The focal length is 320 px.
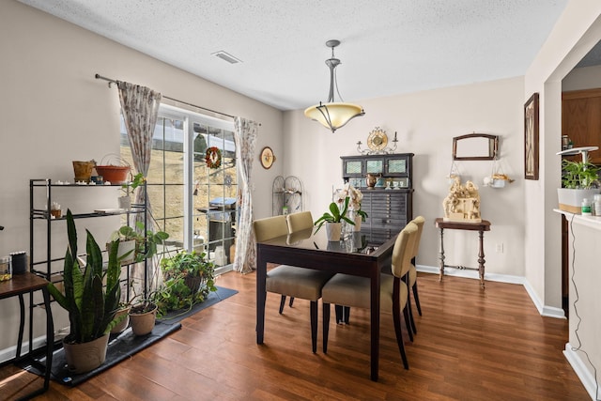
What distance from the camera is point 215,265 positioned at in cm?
435

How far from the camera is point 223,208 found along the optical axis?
4.42 metres

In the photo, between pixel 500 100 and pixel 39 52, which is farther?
pixel 500 100

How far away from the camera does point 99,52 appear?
279cm

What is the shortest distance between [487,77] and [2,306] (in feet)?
17.1

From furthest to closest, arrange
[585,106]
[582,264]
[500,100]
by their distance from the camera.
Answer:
[500,100] > [585,106] > [582,264]

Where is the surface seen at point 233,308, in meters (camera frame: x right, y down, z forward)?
(-0.67, 1.07, 3.16)

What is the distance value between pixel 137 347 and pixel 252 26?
268 centimetres

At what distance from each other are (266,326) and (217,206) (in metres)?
2.03

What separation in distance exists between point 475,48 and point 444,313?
2571mm

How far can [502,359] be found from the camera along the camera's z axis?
7.30 feet

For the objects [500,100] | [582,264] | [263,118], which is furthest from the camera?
[263,118]

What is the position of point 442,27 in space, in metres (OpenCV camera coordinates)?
(1.20, -1.46, 2.68)

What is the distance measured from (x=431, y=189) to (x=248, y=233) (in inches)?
104

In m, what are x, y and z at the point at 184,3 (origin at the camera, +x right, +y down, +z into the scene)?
(-0.85, -1.44, 2.32)

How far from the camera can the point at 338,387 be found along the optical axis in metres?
1.93

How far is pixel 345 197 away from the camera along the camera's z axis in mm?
2660

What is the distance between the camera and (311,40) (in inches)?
113

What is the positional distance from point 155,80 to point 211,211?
171 centimetres

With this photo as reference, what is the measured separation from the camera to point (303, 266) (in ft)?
7.54

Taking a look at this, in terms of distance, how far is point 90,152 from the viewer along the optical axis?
274 centimetres

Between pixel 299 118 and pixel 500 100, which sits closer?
pixel 500 100
